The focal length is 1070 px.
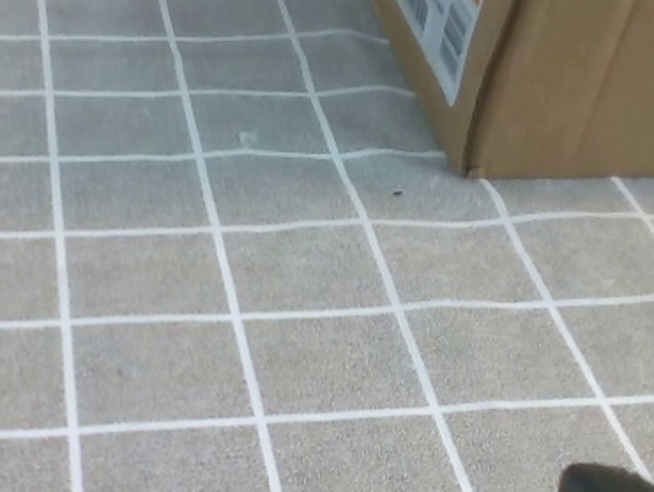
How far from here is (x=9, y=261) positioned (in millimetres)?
321

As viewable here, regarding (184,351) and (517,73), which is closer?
(184,351)

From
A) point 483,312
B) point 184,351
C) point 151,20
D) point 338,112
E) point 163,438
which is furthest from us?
point 151,20

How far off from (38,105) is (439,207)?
0.149m

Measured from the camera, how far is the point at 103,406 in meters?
0.281

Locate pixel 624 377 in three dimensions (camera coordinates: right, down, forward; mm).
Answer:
(86, 38, 318)

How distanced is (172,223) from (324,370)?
78mm

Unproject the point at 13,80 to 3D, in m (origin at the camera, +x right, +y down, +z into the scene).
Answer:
(-0.117, -0.062, 0.398)

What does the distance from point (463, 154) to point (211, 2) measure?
146 mm

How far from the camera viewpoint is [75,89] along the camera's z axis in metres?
0.399

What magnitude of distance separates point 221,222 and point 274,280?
0.105ft

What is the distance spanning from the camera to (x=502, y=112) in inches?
14.50

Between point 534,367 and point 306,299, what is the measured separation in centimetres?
6.9

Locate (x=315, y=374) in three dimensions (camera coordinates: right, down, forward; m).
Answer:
(-0.003, 0.036, 0.302)

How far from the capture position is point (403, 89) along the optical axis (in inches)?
16.83

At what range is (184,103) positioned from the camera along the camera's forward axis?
40.1cm

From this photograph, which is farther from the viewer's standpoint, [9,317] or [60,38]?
[60,38]

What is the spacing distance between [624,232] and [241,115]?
5.54 inches

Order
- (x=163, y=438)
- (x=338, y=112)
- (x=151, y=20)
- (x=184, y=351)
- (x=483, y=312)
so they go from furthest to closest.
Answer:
1. (x=151, y=20)
2. (x=338, y=112)
3. (x=483, y=312)
4. (x=184, y=351)
5. (x=163, y=438)

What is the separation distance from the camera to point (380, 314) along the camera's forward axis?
324 mm

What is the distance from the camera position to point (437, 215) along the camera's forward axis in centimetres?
36.8

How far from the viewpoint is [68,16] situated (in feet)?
1.440
